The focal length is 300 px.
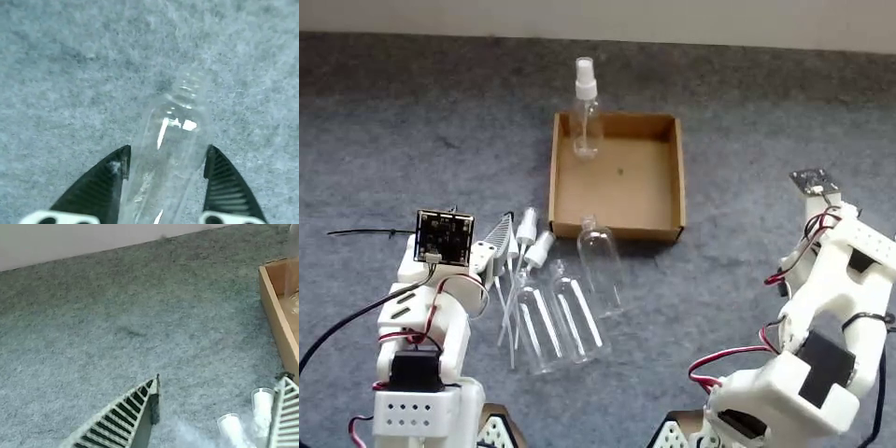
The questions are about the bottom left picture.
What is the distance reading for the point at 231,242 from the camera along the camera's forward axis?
39.4 cm

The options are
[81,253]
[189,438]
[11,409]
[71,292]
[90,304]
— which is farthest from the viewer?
[81,253]

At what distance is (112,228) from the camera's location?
0.44 meters

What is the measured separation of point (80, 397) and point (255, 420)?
0.16 m

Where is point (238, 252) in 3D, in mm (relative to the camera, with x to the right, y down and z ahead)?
(113, -107, 375)

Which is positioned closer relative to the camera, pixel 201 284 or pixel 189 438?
pixel 189 438

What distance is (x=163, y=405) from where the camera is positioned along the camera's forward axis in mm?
252

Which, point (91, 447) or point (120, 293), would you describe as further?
point (120, 293)

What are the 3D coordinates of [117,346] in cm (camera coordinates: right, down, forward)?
(-3.4, 1.1, 31.4)

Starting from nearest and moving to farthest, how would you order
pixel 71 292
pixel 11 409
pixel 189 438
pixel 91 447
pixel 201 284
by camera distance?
pixel 91 447, pixel 189 438, pixel 11 409, pixel 201 284, pixel 71 292

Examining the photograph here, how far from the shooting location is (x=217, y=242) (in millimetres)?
402

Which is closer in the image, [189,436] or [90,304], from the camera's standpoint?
[189,436]

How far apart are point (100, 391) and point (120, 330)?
7.7 centimetres

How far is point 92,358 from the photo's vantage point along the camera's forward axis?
1.021ft

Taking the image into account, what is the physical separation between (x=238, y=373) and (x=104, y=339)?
0.485 feet

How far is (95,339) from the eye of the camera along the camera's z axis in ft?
1.08

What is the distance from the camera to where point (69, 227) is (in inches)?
17.28

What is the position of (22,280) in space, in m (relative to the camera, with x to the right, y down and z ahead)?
(-0.187, -0.082, 0.456)

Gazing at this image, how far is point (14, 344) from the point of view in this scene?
1.182ft

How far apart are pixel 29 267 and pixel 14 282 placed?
1.37 inches

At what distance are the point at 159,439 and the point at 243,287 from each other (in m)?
0.19

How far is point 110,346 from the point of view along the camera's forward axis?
0.32m

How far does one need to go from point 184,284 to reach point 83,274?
153mm
